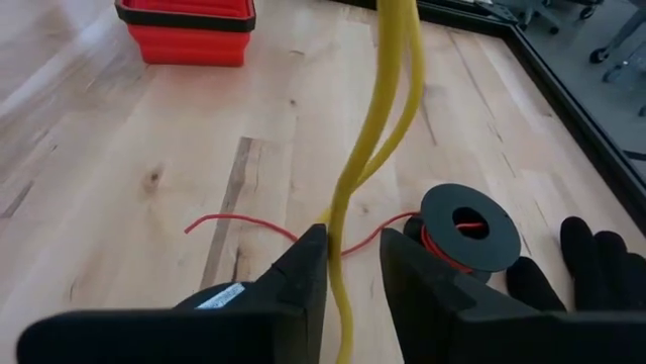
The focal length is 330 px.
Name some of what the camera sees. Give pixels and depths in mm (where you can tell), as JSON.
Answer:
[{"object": "cord", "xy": [337, 233]}, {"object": "black spool", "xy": [469, 228], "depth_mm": 216}]

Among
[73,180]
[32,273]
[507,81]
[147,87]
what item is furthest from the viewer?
[507,81]

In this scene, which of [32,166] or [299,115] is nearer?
[32,166]

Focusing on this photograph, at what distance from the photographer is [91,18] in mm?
341

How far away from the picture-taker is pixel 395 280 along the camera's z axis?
0.289 feet

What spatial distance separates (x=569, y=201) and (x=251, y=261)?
11.29 inches

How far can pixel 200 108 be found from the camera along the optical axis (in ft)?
0.93

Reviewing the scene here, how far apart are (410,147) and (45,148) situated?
11.21 inches

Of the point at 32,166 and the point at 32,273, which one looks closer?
the point at 32,273

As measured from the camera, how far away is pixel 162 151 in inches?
9.65

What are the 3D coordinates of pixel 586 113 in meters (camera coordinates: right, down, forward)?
(0.300, -0.080, 0.371)

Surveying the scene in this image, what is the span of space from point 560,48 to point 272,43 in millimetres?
3219

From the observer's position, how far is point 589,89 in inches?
89.80

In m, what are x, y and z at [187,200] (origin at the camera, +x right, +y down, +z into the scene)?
(-0.093, 0.011, 0.221)

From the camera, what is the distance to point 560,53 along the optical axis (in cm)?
262.8

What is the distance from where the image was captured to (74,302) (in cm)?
16.9

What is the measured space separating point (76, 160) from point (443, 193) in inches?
10.04

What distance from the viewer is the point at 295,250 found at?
0.08 metres
